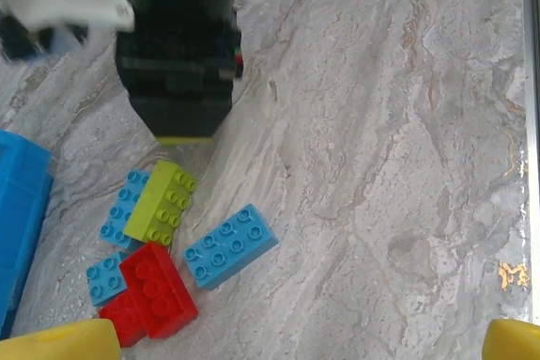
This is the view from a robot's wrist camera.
(1) Which side of the photo is the lime green brick at 154,220 on, right or left?
Solution: Left
(2) Using screen coordinates where y increases downward, is the dy needed to move a cursor from the red lego at 162,300 to the lime green brick at 154,220 positive or negative?
Solution: Negative
(3) To move the red lego at 162,300 off the picture by the shortest route, should it be slid right or left?
Solution: Left
(4) Looking from the camera, on which side of the red lego at 162,300 would you find the light blue brick at 244,237, right or left?
Solution: Right
(5) To get the light blue brick at 244,237 sliding toward the lime green brick at 154,220, which side of it do I hit, right or left, camera view?
Solution: Right
(6) When handing tools across in bottom-to-top image order, which of the red lego at 162,300 or the light blue brick at 244,237 passes over first?
Solution: The red lego
